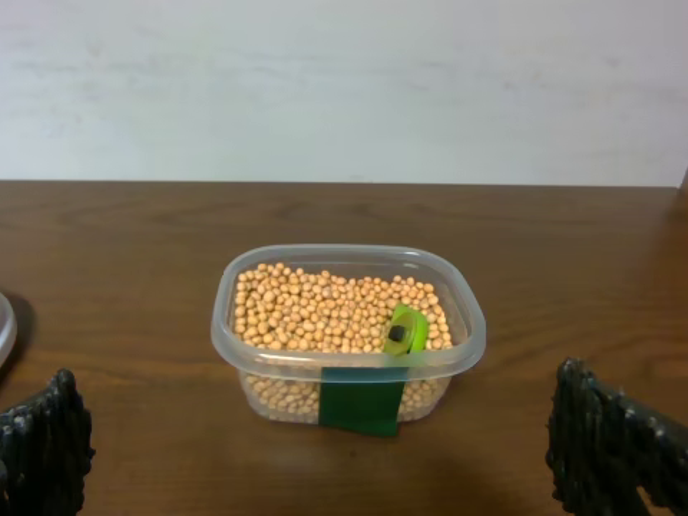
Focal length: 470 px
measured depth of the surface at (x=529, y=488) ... 0.266 m
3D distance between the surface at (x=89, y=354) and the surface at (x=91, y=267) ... 0.123 m
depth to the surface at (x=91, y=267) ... 0.419 m
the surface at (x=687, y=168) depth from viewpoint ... 0.663 m
